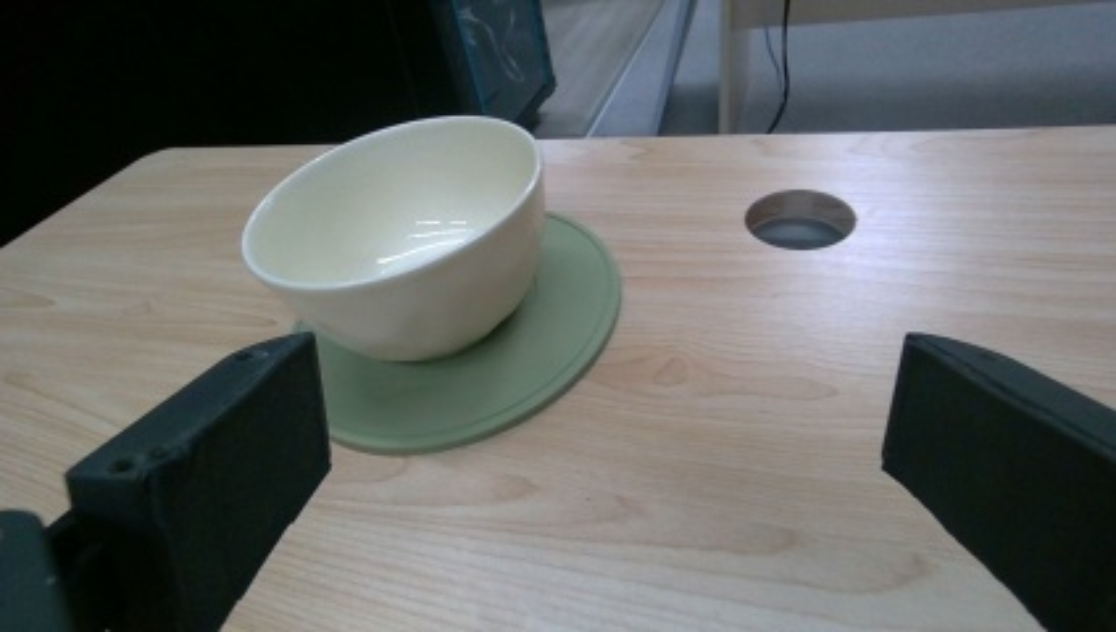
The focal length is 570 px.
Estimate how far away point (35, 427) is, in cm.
26.7
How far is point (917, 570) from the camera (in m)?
0.155
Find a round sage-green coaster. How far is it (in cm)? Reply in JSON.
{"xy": [404, 406], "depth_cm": 22.6}
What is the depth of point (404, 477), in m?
0.208
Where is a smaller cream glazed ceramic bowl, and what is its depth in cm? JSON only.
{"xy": [393, 238], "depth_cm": 28.3}
